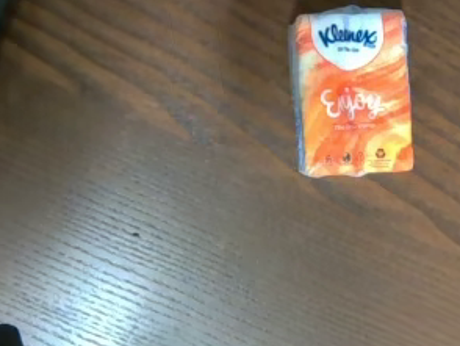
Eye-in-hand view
[request] need width of the orange Kleenex pack at pixel x=349, y=41
[reply] 0.054m.
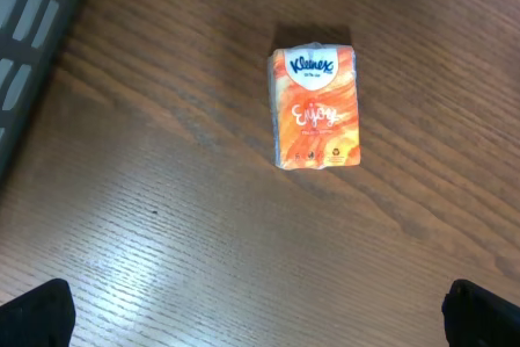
[request] need width of the crinkled packet at pixel x=310, y=69
[reply] 0.054m.
